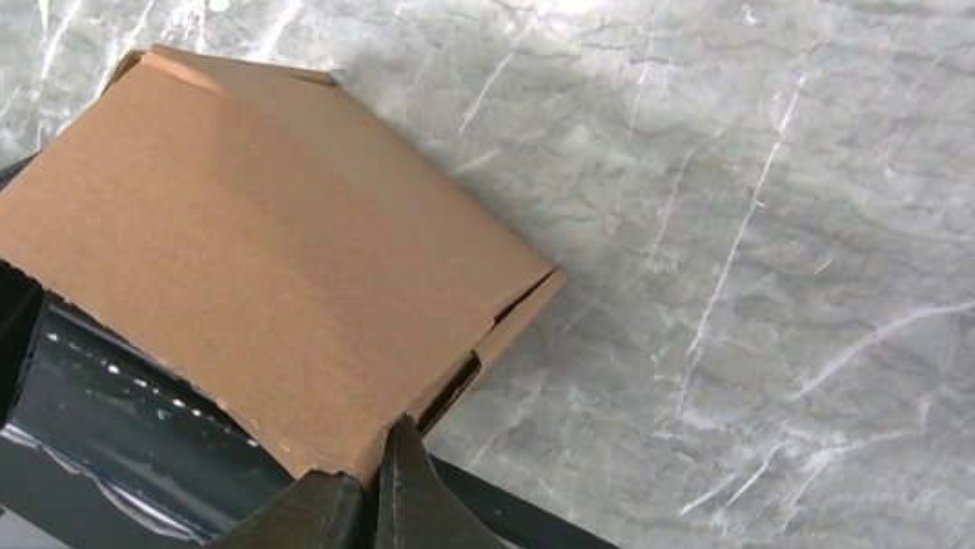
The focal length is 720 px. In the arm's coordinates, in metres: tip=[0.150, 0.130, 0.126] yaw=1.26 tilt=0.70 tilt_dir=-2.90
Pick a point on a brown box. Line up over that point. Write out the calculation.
Brown box: at (228, 210)
Spot straight below the gripper: (529, 307)
Offset right in the image ≈ -0.033 m
Offset up in the image ≈ 0.044 m
Image right, in the arm's axes = (cos(yaw), sin(yaw)) = (cos(1.26), sin(1.26)) = (0.306, 0.952)
Image up, in the arm's axes = (-sin(yaw), cos(yaw)) = (-0.952, 0.306)
Move = offset right · image right + offset up · image up = -0.033 · (0.306, 0.952) + 0.044 · (-0.952, 0.306) = (-0.052, -0.018) m
Goal = tip + move = (0.150, 0.130) + (-0.052, -0.018) = (0.098, 0.112) m
Distance to move = √((-0.052)² + (-0.018)²) = 0.055 m
Already lined up (within 0.02 m)? 0.055 ≥ 0.02, so no
